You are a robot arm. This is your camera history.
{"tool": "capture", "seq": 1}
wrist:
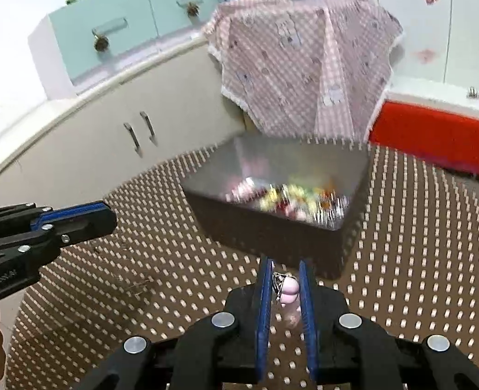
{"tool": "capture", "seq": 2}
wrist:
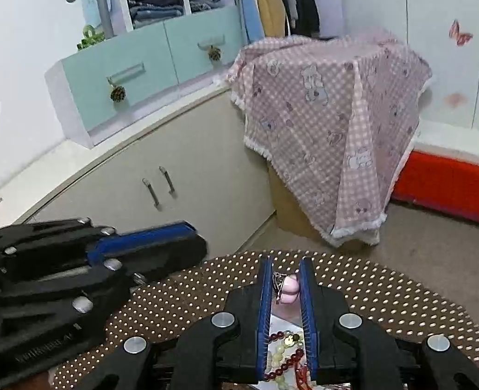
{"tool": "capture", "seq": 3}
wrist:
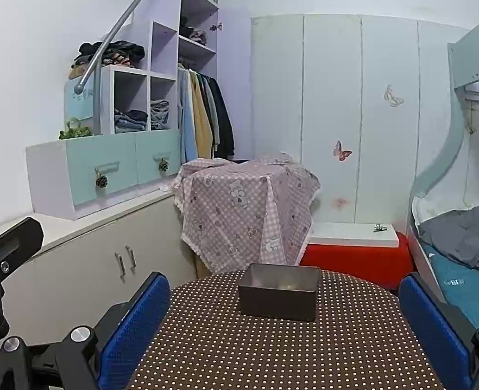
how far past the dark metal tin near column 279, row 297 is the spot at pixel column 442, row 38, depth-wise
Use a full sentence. The camera's distance to the spot at pixel column 442, row 38 is greater than its distance to the dark metal tin near column 279, row 297 by 87.2 cm.
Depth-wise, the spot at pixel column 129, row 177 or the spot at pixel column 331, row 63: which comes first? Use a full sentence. Of the spot at pixel column 331, row 63 and the spot at pixel column 129, row 177, the one nearer the lens is the spot at pixel column 129, row 177.
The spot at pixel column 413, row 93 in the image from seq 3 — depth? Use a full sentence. The z-distance from the camera to the spot at pixel column 413, row 93 in the image from seq 3 is 153.3 cm.
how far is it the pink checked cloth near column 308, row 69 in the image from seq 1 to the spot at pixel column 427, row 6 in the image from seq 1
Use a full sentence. The vector from the pink checked cloth near column 308, row 69 in the image from seq 1 to the spot at pixel column 427, row 6 in the image from seq 1 has a length of 86.9 cm.
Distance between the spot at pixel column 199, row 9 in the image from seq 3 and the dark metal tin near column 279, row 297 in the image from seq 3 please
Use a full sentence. The dark metal tin near column 279, row 297 in the image from seq 3 lies at a distance from the spot at pixel column 199, row 9 in the image from seq 3 of about 195.7 cm.
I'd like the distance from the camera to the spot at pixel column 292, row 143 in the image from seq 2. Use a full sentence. The spot at pixel column 292, row 143 in the image from seq 2 appears at a camera distance of 104.0 cm.
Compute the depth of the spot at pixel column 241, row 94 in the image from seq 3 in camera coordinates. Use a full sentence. Measured from the camera, the spot at pixel column 241, row 94 in the image from seq 3 is 188.8 cm away.
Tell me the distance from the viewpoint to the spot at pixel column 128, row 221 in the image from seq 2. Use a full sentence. Seen from the camera, the spot at pixel column 128, row 221 in the image from seq 2 lies at a depth of 84.2 cm.
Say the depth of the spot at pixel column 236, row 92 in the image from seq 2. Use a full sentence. Seen from the camera, the spot at pixel column 236, row 92 in the image from seq 2 lies at a depth of 101.8 cm.
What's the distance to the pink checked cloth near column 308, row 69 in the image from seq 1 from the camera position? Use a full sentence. The distance from the camera to the pink checked cloth near column 308, row 69 in the image from seq 1 comes out to 88.4 cm.
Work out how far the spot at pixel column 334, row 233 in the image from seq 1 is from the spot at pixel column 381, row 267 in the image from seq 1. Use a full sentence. The direct distance between the spot at pixel column 334, row 233 in the image from seq 1 and the spot at pixel column 381, row 267 in the image from seq 1 works out to 7.8 cm.
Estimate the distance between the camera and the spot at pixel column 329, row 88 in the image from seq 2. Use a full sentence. The spot at pixel column 329, row 88 in the image from seq 2 sits 81.6 cm from the camera.
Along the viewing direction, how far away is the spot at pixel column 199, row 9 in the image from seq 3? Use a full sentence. Looking through the camera, the spot at pixel column 199, row 9 in the image from seq 3 is about 170.9 cm away.
